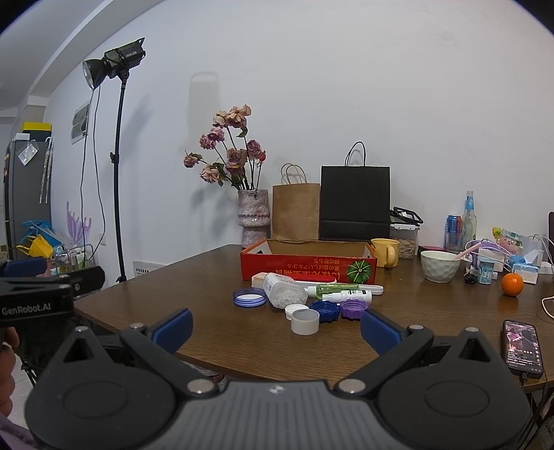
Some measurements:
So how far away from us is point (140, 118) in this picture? 1.263 m
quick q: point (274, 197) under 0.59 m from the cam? no
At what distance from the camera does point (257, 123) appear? 1.036 m
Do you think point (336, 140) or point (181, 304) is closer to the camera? point (181, 304)
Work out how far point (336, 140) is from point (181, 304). 0.825 m
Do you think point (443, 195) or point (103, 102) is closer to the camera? point (443, 195)
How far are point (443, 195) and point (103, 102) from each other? 2.213 m
